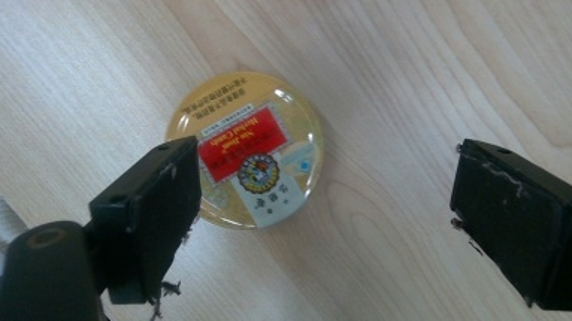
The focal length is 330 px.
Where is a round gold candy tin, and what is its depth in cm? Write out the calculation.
Pixel: (248, 117)
Edges: (218, 77), (282, 218)
Apparent span = √((282 − 218)² + (218 − 77)²) = 155 px
Real span ≈ 6.8 cm
Depth = focal length × real span ÷ apparent span = 330 × 6.8 ÷ 155 = 14.5 cm
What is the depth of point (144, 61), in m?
0.159
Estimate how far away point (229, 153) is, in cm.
14.2
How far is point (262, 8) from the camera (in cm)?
16.5
